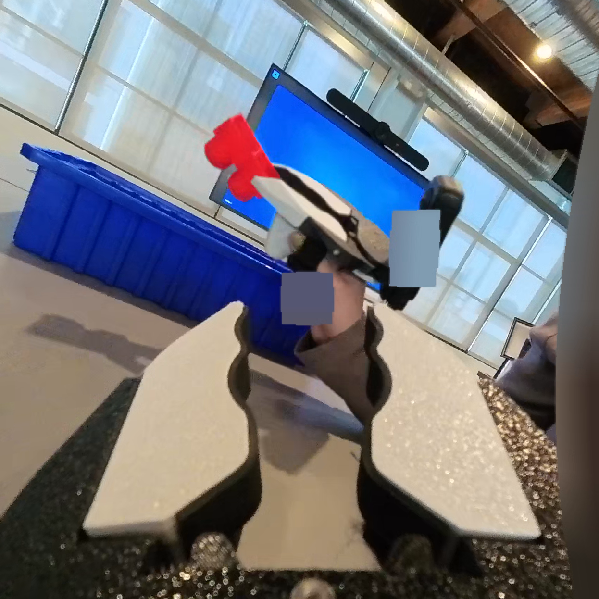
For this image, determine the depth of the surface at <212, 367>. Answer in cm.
Its depth is about 9.6 centimeters.
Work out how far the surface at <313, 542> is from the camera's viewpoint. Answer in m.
0.204 meters, roughly.
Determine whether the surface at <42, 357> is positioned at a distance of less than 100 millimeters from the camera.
no
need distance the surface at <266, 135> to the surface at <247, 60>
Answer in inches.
Approximately 65.0 inches.
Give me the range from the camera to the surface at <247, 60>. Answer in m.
3.956 meters.
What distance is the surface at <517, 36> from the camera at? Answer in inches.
130.7 inches, roughly.
